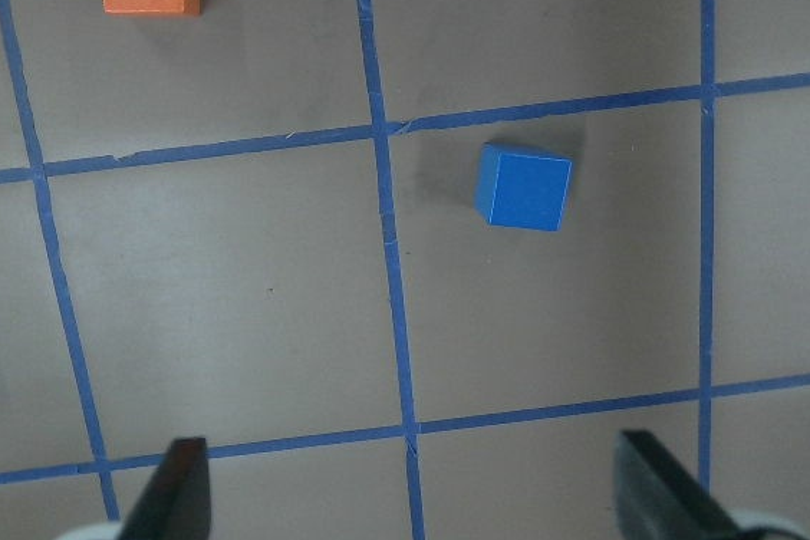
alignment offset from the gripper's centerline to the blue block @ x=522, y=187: 9.6 centimetres to the right and 4.0 centimetres up
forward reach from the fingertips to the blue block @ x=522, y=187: 29.1 centimetres
